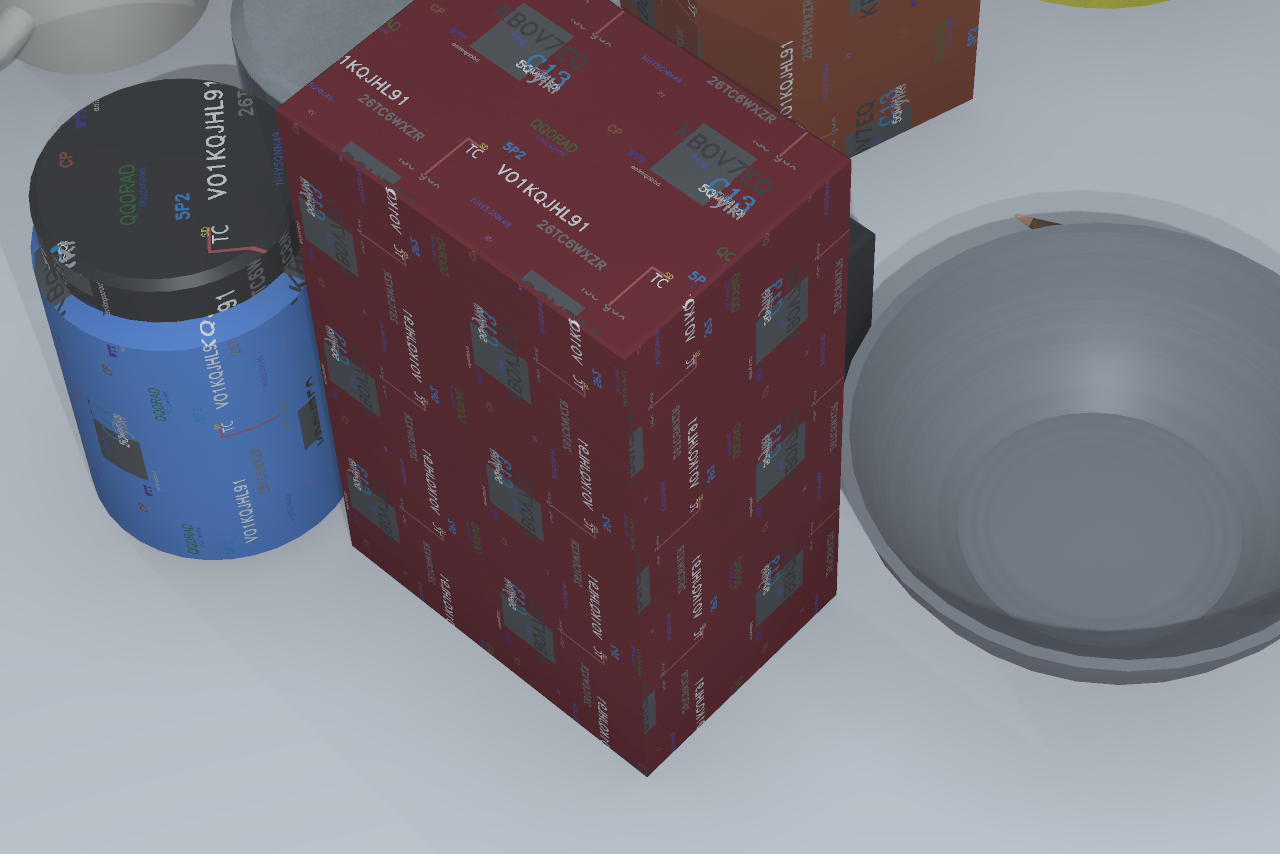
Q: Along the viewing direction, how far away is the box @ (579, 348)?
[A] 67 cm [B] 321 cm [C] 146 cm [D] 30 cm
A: [A] 67 cm
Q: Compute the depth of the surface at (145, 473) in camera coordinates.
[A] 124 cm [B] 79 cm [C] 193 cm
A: [B] 79 cm
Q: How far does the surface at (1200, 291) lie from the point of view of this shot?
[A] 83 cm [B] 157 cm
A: [A] 83 cm
